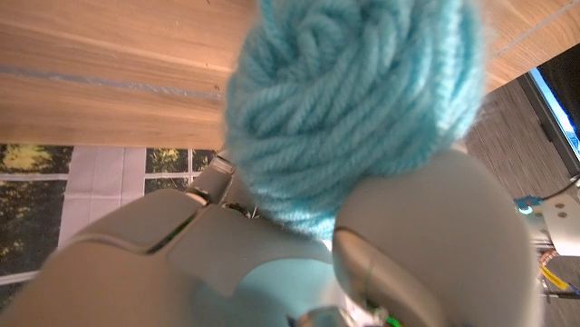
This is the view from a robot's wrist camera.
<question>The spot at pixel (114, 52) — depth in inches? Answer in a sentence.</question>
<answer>It's about 13 inches away.</answer>
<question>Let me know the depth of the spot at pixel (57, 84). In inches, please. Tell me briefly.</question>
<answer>About 14 inches.</answer>
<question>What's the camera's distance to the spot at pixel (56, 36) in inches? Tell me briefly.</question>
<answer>11 inches.</answer>
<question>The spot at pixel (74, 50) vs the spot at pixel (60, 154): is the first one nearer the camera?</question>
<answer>Yes</answer>
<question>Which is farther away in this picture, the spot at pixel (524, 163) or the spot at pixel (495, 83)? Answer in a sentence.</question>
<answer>The spot at pixel (524, 163) is farther.</answer>
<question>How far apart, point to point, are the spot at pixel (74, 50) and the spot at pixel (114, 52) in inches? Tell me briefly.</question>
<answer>Roughly 2 inches in a straight line.</answer>
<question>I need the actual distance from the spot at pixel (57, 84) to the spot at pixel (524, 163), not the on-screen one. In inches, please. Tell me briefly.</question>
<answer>88 inches or so.</answer>
